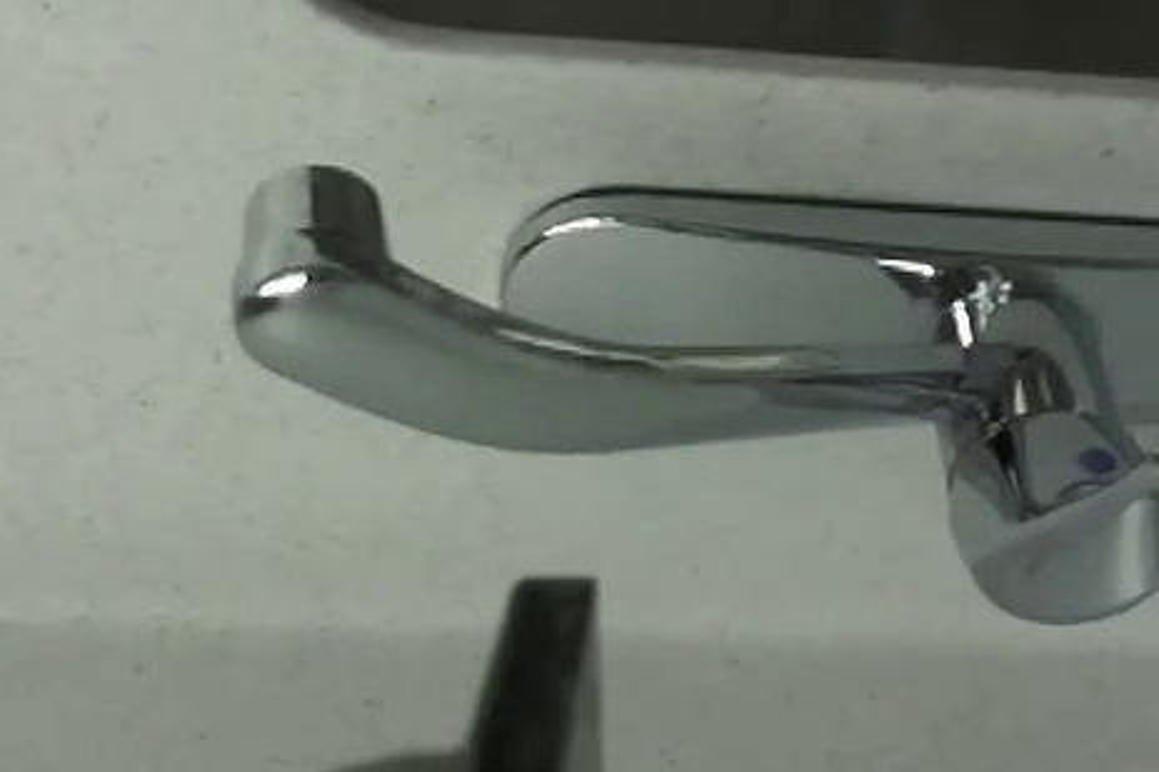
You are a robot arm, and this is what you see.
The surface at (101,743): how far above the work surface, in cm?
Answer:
4.4 centimetres
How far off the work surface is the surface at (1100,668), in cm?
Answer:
0.0 centimetres
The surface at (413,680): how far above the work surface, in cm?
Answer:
2.4 centimetres
